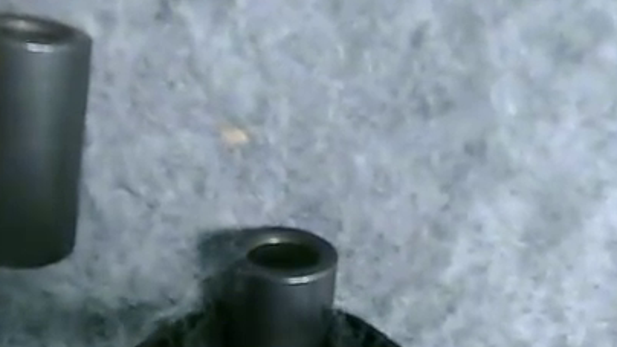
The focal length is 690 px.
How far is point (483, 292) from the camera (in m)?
0.142
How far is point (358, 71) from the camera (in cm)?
12.6
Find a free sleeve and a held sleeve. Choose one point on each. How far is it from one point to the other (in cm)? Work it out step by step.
Free sleeve: pixel (22, 138), depth ≈ 11.3 cm
Held sleeve: pixel (272, 338), depth ≈ 11.5 cm
Gap in the image plane ≈ 5.3 cm
Depth gap = 11.5 − 11.3 = 0.2 cm
Distance = √(gap in the image plane² + depth gap²) = √(5.3² + 0.2²) = 5.3 cm
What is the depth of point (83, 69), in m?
0.117
